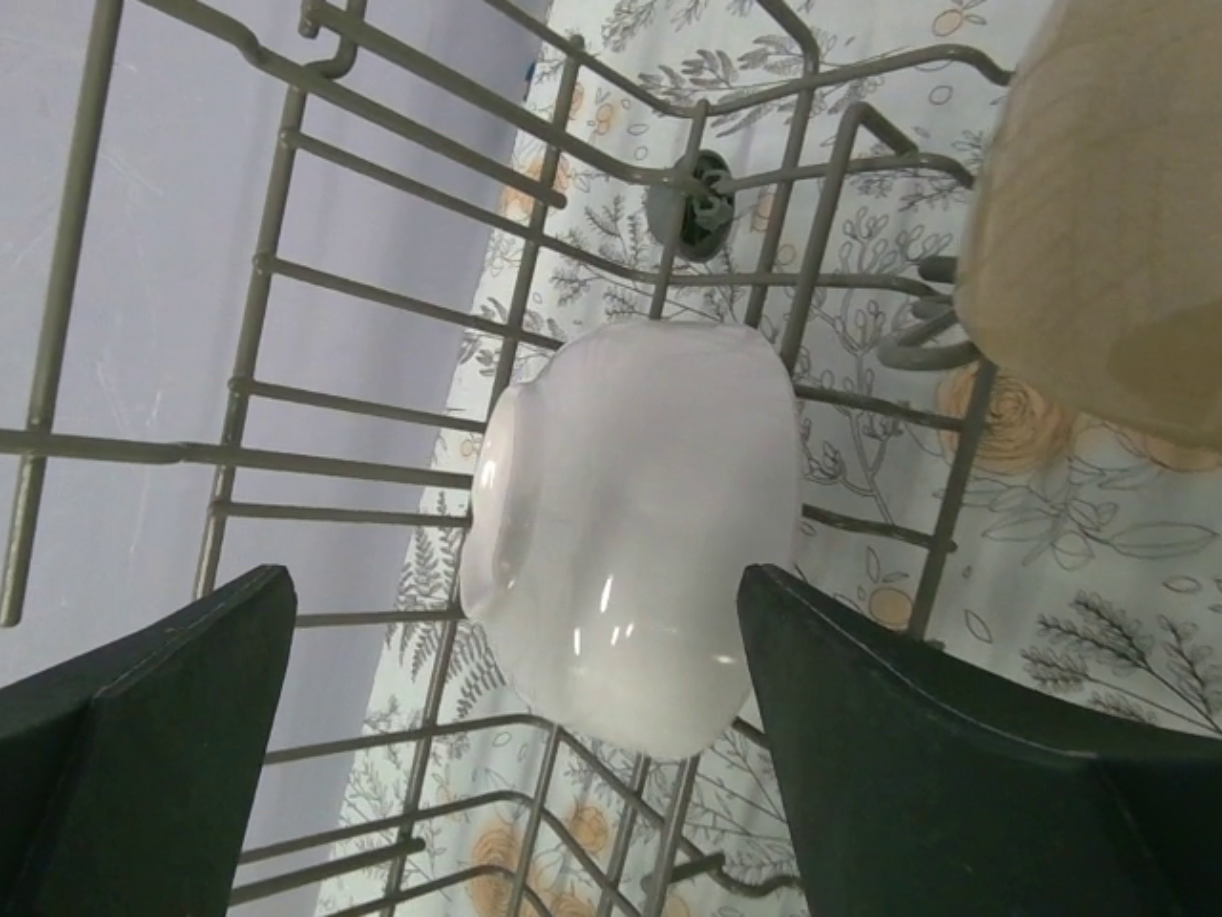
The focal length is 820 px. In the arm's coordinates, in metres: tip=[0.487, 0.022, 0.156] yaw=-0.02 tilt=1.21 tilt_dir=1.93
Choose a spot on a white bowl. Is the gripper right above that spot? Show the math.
White bowl: at (640, 449)
Where the gripper would land: (619, 577)
Gap right in the image ≈ 0.005 m
Gap up in the image ≈ 0.025 m
Image right, in the arm's axes = (cos(yaw), sin(yaw)) = (cos(-0.02), sin(-0.02)) = (1.000, -0.020)
Image up, in the arm's axes = (-sin(yaw), cos(yaw)) = (0.020, 1.000)
Move = gap right × image right + gap up × image up = 0.005 × (1.000, -0.020) + 0.025 × (0.020, 1.000) = (0.005, 0.025) m
Target = tip + move = (0.487, 0.022) + (0.005, 0.025) = (0.492, 0.047) m
Distance to move = √(0.005² + 0.025²) = 0.025 m
Lined up (within 0.02 m)? 0.025 ≥ 0.02, so no
